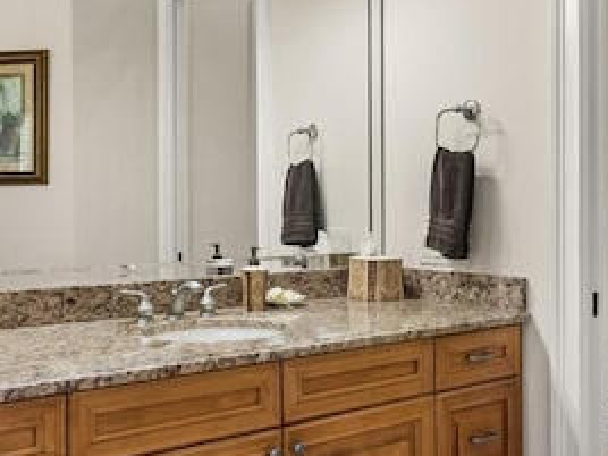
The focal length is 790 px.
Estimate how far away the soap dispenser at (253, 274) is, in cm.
241.6
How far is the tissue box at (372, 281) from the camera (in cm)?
259.3
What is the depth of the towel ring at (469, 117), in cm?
244.7
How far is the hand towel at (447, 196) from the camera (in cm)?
240.7
